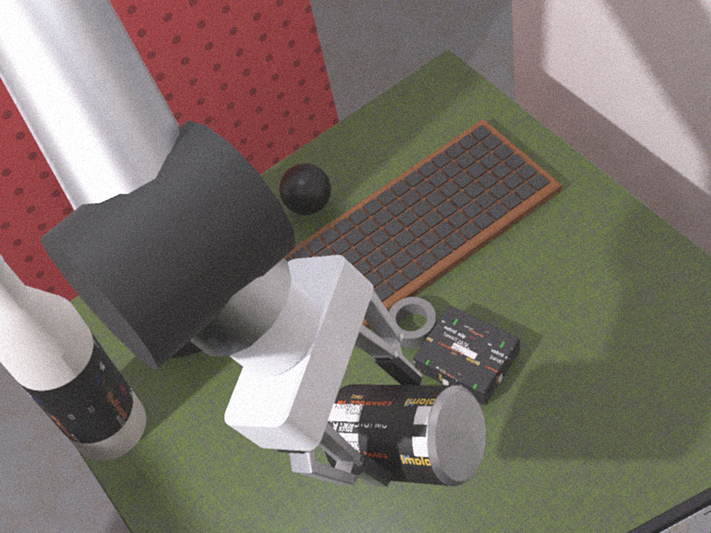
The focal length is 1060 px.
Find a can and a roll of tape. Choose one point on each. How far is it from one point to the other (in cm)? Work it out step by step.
Can: pixel (413, 430), depth ≈ 76.4 cm
Roll of tape: pixel (411, 308), depth ≈ 107.0 cm
Offset across the image ≈ 7.7 cm
Depth offset = 107.0 − 76.4 = 30.6 cm
Distance = √(offset across the image² + depth offset²) = √(7.7² + 30.6²) = 31.6 cm
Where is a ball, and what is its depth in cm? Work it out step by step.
Location: (305, 188)
Edges: (279, 189), (331, 189)
Size in the image = 331 − 279 = 52 px
Real size ≈ 5.5 cm
Distance = focal length × real size ÷ size in the image = 1060 × 5.5 ÷ 52 = 112.1 cm
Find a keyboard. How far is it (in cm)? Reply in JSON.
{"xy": [435, 214], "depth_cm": 112.3}
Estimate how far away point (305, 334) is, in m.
0.692
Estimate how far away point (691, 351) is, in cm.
100.8
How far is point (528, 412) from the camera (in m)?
0.998
